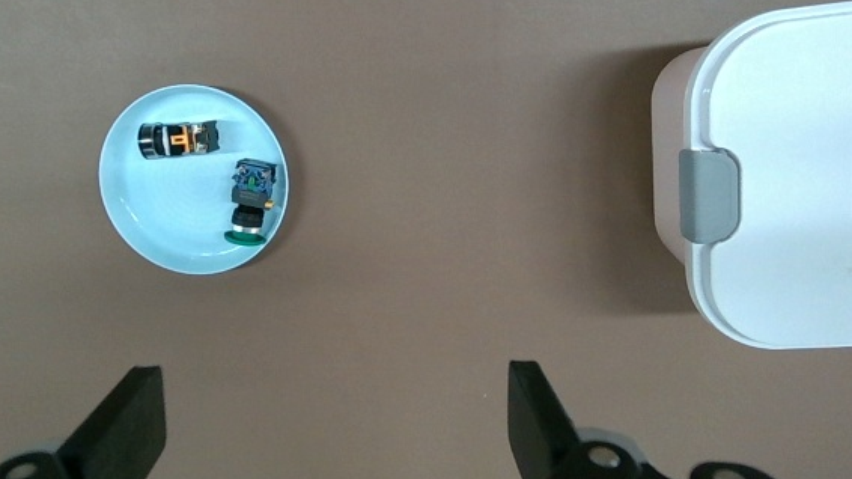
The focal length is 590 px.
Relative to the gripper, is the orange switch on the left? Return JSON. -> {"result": true}
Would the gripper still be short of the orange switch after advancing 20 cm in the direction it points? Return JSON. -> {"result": true}
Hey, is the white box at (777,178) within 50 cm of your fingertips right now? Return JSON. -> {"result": true}
